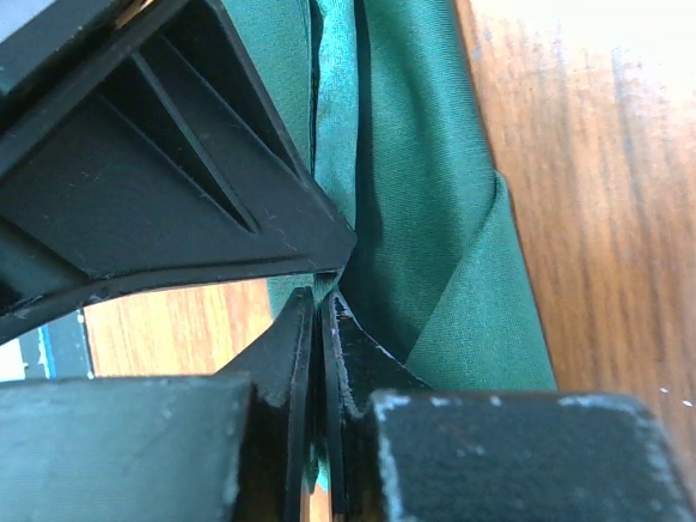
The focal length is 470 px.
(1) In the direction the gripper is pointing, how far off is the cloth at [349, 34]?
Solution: The cloth at [349, 34]: 0.065 m.
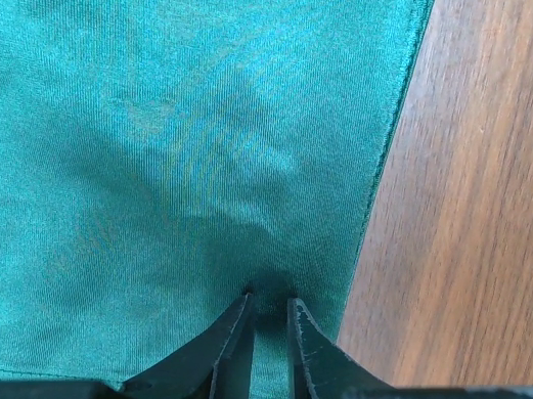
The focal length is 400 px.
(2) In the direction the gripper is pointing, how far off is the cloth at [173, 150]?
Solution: The cloth at [173, 150]: 0.029 m.
